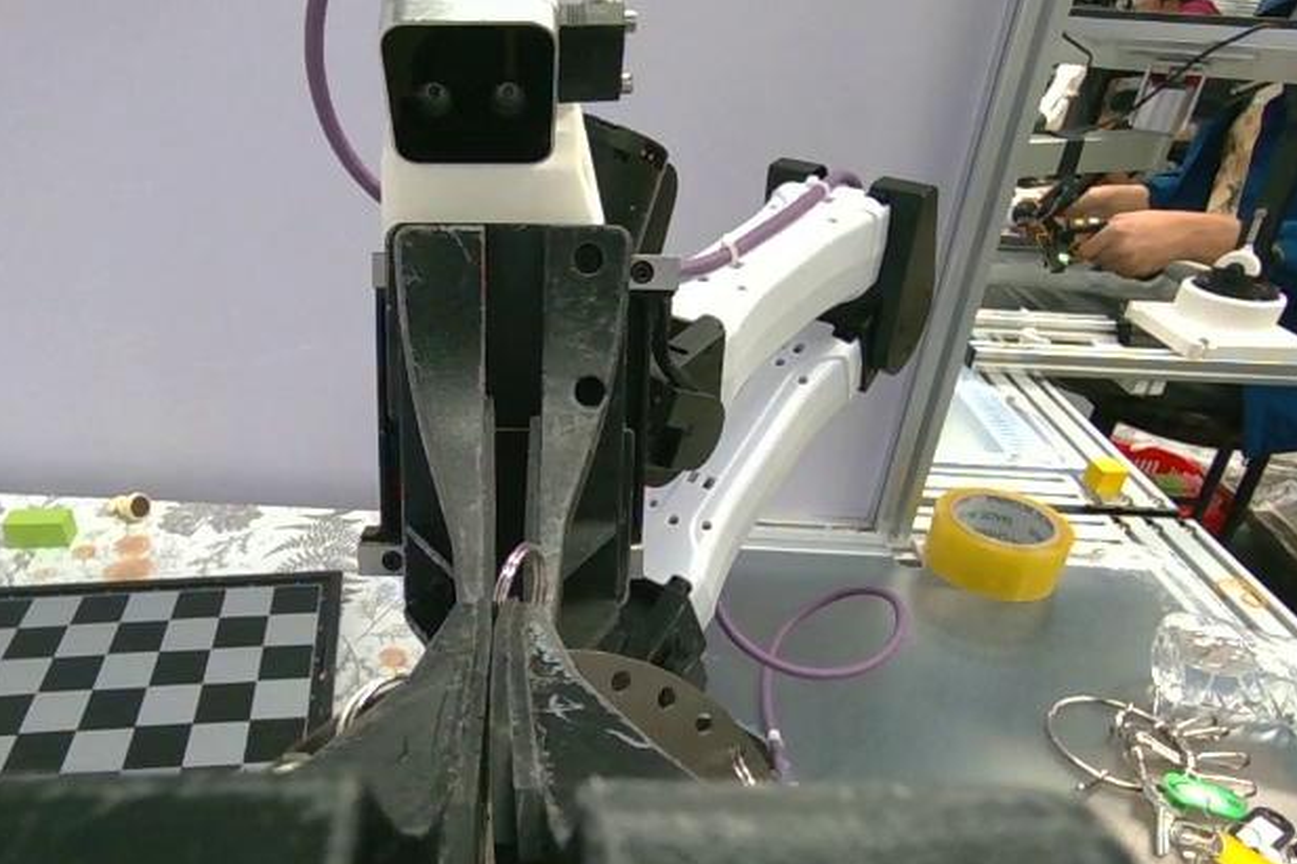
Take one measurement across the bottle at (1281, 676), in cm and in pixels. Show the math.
Actual size ≈ 5.7 cm
Opposite edges: (1272, 722), (1289, 640)
Apparent size = √((1289 - 1272)² + (722 - 640)²) = 84 px
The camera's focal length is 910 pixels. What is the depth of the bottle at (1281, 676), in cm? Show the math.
Distance = focal length · actual size / apparent size = 910 · 5.7 / 84 = 61.8 cm
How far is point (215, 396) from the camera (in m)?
0.802
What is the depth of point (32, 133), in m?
0.697
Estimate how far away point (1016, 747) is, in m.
0.590
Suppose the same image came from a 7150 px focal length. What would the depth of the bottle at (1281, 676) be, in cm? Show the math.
Distance = focal length · actual size / apparent size = 7150 · 5.7 / 84 = 485.2 cm
